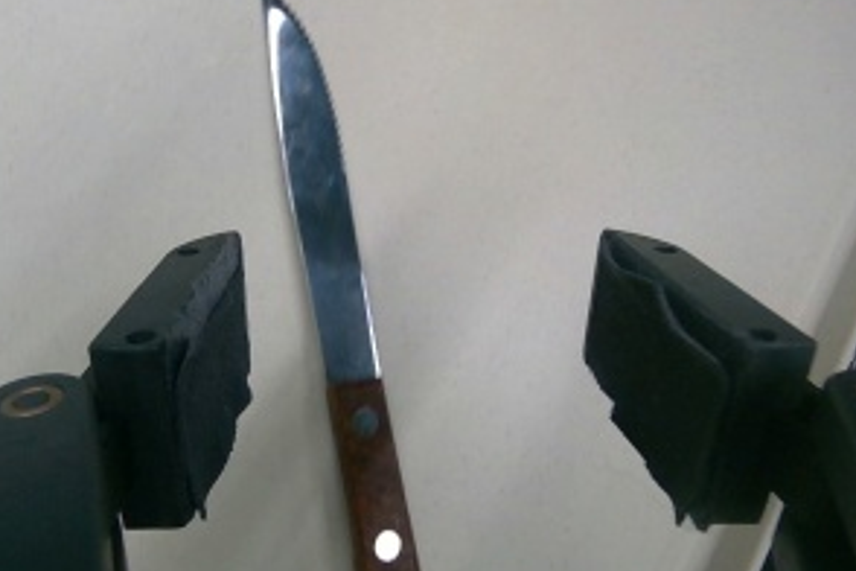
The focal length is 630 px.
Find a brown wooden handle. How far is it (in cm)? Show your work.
Pixel: (382, 534)
Endpoints: (351, 524), (408, 513)
Size in pixels = sqrt((408 - 351)^2 + (524 - 513)^2) = 58 px
Real size: about 1.4 cm
Distance = focal length * real size / size in pixels = 630 * 1.4 / 58 = 15.2 cm
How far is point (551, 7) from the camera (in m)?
0.192
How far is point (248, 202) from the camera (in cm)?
15.7
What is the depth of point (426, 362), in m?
0.159
